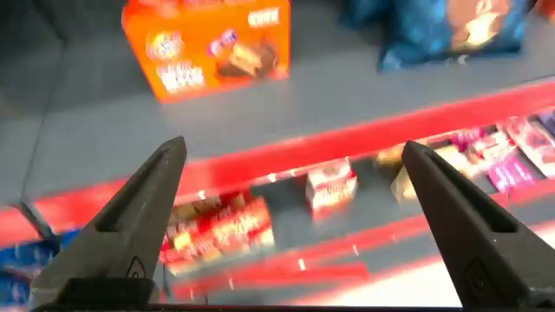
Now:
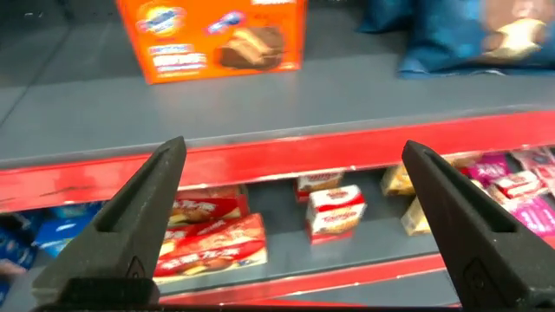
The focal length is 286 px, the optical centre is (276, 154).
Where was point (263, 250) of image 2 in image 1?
[270, 230]
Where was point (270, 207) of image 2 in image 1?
[272, 190]
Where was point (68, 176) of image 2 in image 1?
[106, 196]
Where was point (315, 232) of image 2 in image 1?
[315, 208]
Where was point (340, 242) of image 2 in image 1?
[337, 213]
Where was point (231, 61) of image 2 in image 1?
[232, 75]
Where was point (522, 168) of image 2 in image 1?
[494, 129]
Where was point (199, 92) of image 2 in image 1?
[205, 104]
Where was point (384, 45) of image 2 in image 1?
[365, 38]
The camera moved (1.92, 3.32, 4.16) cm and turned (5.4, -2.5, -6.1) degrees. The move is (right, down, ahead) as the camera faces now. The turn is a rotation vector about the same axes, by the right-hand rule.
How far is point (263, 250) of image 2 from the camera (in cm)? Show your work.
Same point in image 1: (270, 230)
Lens distortion: small
Corrected for the turn = (270, 230) rotated by (-5.4, 2.5, 6.1) degrees = (273, 259)
Parallax in x = 273 − 263 = 10 px
Pixels from centre = 273 − 276 = -3 px
Depth = (focal length × move right − pixels from centre × move ahead) / parallax = (286 × 1.92 − (-3) × 4.16) / 10 = (549.12 − (-12.48)) / 10 = 561.6 / 10 = 56.2 cm
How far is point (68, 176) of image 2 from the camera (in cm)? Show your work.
Same point in image 1: (106, 196)
Lens distortion: small
Corrected for the turn = (106, 196) rotated by (-5.4, 2.5, 6.1) degrees = (115, 205)
Parallax in x = 115 − 68 = 47 px
Pixels from centre = 115 − 276 = -161 px
Depth = (focal length × move right − pixels from centre × move ahead) / parallax = (286 × 1.92 − (-161) × 4.16) / 47 = (549.12 − (-669.76)) / 47 = 1218.88 / 47 = 25.9 cm
